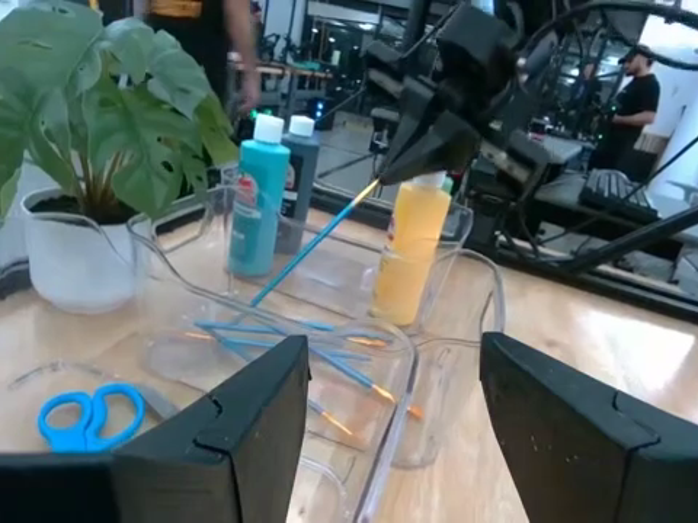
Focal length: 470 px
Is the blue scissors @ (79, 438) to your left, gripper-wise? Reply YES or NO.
YES.

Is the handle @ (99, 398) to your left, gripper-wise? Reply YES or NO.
YES.

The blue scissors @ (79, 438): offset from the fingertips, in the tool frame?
Left 161 millimeters, then down 125 millimeters, then forward 116 millimeters.

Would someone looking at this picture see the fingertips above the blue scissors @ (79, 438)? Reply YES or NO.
YES.

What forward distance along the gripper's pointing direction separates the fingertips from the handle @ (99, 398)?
Approx. 151 millimeters.

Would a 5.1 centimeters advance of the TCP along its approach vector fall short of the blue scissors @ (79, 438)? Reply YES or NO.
YES.

